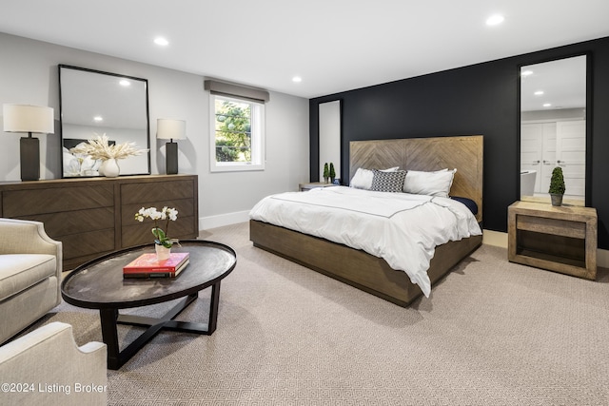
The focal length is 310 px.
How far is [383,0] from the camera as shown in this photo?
254 centimetres

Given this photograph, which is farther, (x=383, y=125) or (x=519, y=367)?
(x=383, y=125)

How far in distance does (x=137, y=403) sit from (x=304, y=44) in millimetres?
3478

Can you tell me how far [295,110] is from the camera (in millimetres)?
6238

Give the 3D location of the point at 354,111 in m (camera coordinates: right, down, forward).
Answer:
(0.92, -1.68, 5.68)

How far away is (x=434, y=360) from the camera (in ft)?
5.89

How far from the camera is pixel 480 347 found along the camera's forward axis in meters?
1.91

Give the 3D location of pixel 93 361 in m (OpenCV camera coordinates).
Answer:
(-0.74, 0.56, 1.09)

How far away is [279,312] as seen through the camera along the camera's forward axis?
238cm

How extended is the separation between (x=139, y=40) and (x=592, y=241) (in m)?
5.00

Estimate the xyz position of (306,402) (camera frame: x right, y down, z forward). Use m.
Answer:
(0.01, 0.96, 1.49)

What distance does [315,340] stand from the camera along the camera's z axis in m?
2.01

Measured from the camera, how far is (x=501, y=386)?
1586 millimetres

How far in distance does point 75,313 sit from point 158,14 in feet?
8.52

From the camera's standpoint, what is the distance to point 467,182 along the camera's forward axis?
4223 millimetres

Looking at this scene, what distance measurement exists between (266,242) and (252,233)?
0.32 m

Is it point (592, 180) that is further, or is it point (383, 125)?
point (383, 125)

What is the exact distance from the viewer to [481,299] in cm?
256

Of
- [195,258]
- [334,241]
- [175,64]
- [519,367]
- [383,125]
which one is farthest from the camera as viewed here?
[383,125]

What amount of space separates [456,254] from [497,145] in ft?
5.82

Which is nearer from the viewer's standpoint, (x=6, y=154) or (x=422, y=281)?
(x=422, y=281)

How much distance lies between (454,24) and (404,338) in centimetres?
287

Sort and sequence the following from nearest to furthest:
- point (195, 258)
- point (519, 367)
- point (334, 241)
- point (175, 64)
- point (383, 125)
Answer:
point (519, 367)
point (195, 258)
point (334, 241)
point (175, 64)
point (383, 125)
